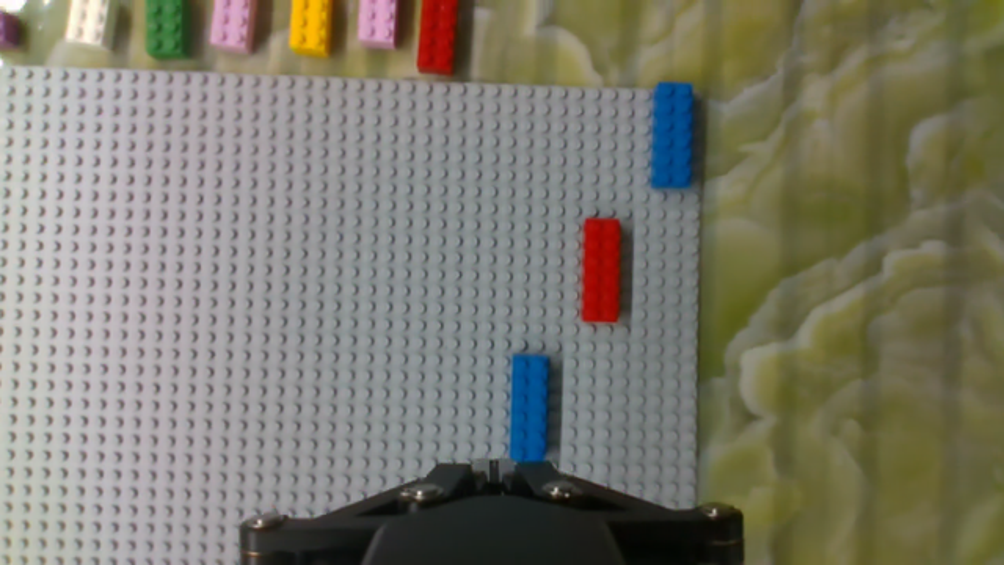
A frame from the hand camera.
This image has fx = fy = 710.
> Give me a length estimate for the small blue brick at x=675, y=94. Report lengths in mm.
It's about 47 mm long.
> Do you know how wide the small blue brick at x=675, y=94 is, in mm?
Looks like 18 mm.
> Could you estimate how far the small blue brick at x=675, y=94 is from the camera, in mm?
I'd estimate 325 mm.
